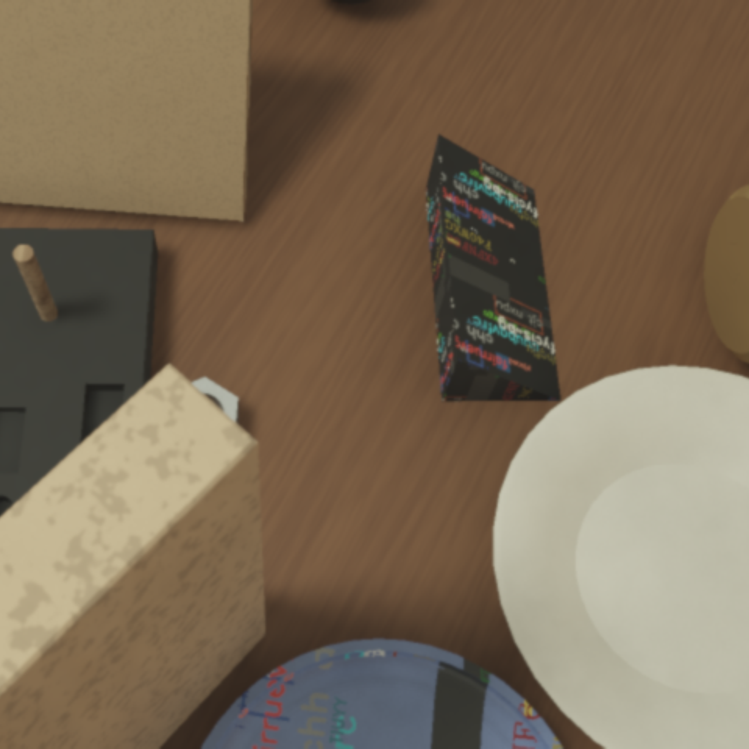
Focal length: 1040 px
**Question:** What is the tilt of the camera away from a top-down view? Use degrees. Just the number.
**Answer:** 25

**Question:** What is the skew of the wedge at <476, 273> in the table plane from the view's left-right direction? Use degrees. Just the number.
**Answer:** 87

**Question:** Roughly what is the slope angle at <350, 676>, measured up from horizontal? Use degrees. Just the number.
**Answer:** 22

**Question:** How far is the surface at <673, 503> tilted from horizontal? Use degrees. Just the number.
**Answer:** 0

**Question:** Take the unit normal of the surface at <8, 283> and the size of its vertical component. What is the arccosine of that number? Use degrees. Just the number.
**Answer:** 0

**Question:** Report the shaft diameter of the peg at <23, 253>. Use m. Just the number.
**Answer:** 0.007

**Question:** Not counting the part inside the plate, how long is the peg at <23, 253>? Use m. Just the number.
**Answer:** 0.044

